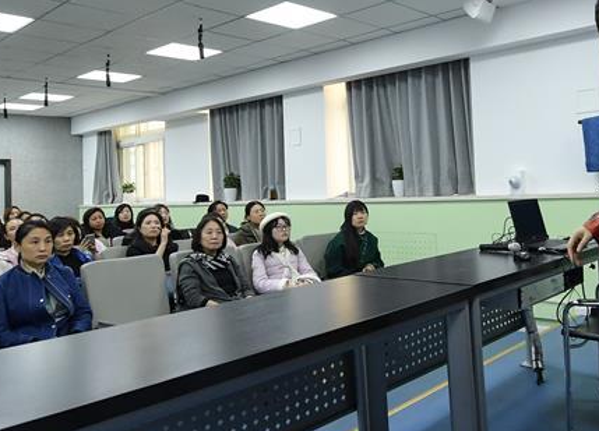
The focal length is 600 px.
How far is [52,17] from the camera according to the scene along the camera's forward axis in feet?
16.0

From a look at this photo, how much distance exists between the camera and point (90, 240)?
5.26m

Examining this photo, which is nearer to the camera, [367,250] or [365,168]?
[367,250]

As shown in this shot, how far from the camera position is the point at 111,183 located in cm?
1036

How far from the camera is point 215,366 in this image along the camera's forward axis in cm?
110

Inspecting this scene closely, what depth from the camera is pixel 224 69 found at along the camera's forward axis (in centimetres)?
694

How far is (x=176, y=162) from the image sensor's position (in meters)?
9.10

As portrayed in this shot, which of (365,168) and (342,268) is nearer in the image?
(342,268)

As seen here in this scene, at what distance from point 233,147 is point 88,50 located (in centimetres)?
244

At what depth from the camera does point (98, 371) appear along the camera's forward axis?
1.13 meters

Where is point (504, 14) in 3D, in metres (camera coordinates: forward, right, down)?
(4.83, 1.77, -1.73)

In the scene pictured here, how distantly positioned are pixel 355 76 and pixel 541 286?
13.5ft

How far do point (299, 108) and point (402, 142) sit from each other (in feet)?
4.86

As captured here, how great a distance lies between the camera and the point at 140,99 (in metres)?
8.76

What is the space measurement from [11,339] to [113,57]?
13.9ft

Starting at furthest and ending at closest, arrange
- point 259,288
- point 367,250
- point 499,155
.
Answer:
point 499,155, point 367,250, point 259,288

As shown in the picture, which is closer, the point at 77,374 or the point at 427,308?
the point at 77,374

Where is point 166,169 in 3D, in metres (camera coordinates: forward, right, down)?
(9.28, -1.97, -0.74)

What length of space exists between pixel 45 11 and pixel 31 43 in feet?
3.36

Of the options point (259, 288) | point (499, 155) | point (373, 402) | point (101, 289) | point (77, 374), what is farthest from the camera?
point (499, 155)

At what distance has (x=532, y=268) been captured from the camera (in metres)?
2.11

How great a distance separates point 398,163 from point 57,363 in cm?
514

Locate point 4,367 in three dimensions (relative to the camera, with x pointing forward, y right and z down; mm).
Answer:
(1234, -553, 282)
